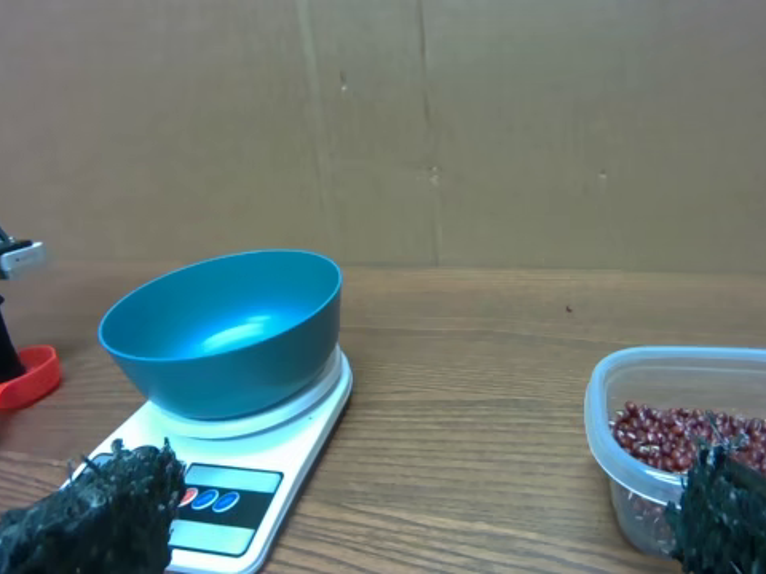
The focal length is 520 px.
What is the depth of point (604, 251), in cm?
60.2
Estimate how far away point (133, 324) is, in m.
0.381
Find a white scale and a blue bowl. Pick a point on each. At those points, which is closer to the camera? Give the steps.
White scale: at (252, 453), depth: about 33.7 cm
Blue bowl: at (221, 335), depth: about 43.5 cm
Compare the depths: 33.7 < 43.5
Closer: white scale
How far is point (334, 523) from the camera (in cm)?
31.0
